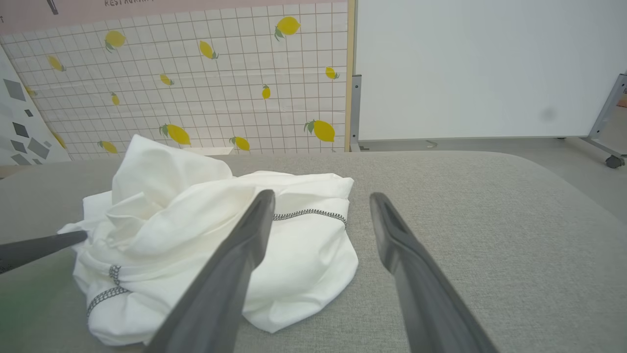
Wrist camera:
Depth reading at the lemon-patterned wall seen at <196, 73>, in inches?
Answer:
32.9
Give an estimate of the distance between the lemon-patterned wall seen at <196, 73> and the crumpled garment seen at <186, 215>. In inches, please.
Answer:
32.4
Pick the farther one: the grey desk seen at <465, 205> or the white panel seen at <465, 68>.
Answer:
white panel
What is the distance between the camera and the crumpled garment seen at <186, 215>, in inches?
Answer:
7.3
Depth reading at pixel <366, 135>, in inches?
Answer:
44.1
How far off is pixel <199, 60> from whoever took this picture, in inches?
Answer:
31.9
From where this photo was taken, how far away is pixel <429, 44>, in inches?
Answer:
35.7
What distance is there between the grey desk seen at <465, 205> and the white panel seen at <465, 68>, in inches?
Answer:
35.2
